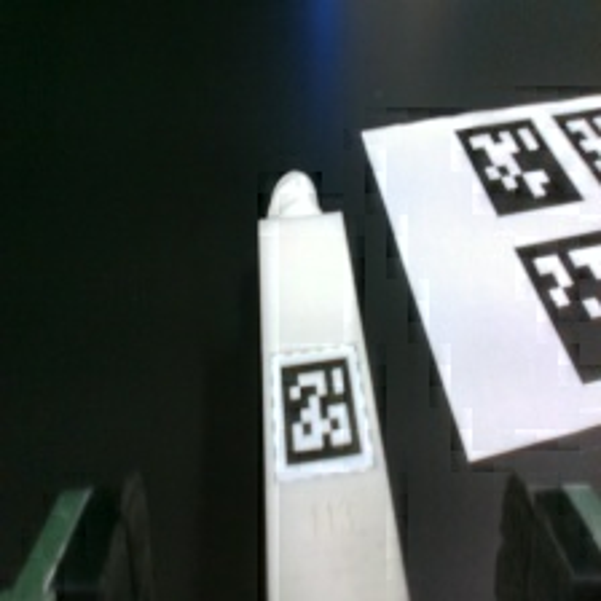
Looking through the camera, the surface at (111, 266) is about 7.4 inches away.
Looking through the camera, the surface at (293, 309) is about 5.2 inches away.
Looking through the camera, the surface at (554, 84) is about 10.7 inches away.
Looking through the camera, the surface at (390, 248) is about 7.7 inches away.
Looking through the camera, the surface at (301, 446) is about 4.3 inches away.
Looking through the camera, the surface at (41, 189) is about 8.5 inches away.
The depth of the surface at (156, 374) is 6.4 inches.
